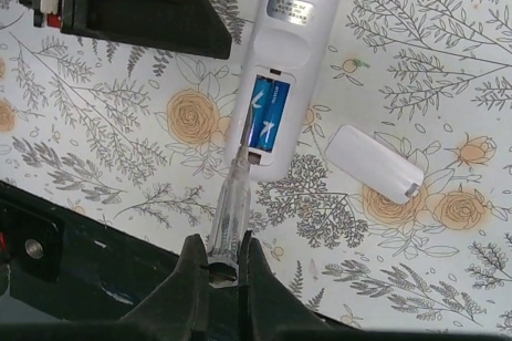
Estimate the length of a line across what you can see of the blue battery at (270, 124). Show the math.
Actual size ≈ 4.4 cm
Edge pixels: (263, 150), (282, 82)
Apparent size = √((282 - 263)² + (150 - 82)²) = 71 px
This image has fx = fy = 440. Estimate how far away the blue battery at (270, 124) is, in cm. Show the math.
Depth = focal length × actual size / apparent size = 440 × 4.4 / 71 = 27.3 cm
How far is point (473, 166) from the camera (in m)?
0.261
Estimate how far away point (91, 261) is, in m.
0.392
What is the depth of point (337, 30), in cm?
25.9
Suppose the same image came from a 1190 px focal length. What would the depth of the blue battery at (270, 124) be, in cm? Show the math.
Depth = focal length × actual size / apparent size = 1190 × 4.4 / 71 = 73.7 cm
